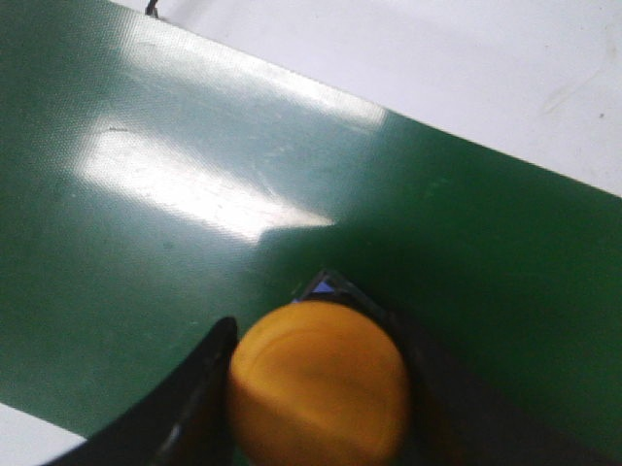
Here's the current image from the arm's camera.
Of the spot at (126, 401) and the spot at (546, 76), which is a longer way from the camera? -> The spot at (546, 76).
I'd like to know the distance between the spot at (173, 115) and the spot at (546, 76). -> 19.1 centimetres.
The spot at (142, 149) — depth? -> 17.4 centimetres.
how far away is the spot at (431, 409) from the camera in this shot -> 8.2 centimetres.
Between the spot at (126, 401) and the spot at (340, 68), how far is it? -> 18.1 centimetres.
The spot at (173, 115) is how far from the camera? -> 17.4 centimetres.
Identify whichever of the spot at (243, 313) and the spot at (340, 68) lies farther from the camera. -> The spot at (340, 68).
